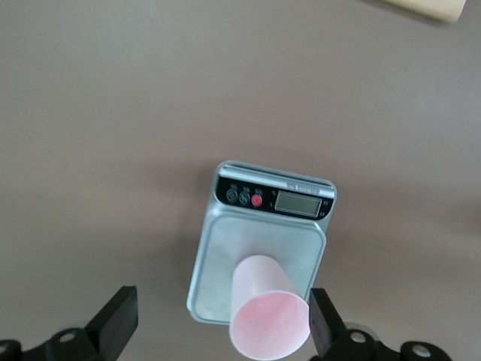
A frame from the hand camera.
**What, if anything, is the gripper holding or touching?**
Possibly touching the pink cup

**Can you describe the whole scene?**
A silver digital scale with a dark control panel sits on a plain greyish-brown surface, and a pale pink cup is at its lower end. Two black gripper fingers reach in from the bottom of the photo, one on each side of the cup. Part of a pale, cream-coloured object shows at the top right edge.

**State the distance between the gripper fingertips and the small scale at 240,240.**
6.7 inches

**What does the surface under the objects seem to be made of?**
It is a smooth, plain greyish-brown surface, but its material isn't clear from the photo.

